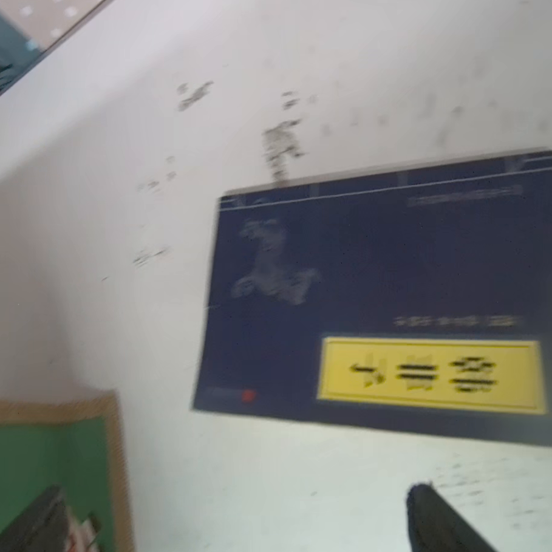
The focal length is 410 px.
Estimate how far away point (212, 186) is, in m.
0.292
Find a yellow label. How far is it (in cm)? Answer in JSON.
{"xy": [418, 372], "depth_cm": 18.9}
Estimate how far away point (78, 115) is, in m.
0.375
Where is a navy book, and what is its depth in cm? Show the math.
Location: (393, 306)
Endpoints: (398, 430), (423, 167)
Size in pixels = √((423 - 398)² + (430 - 167)²) = 264 px
True size ≈ 12.9 cm
Distance = focal length × true size / size in pixels = 410 × 12.9 / 264 = 20.0 cm
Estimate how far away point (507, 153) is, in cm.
20.9
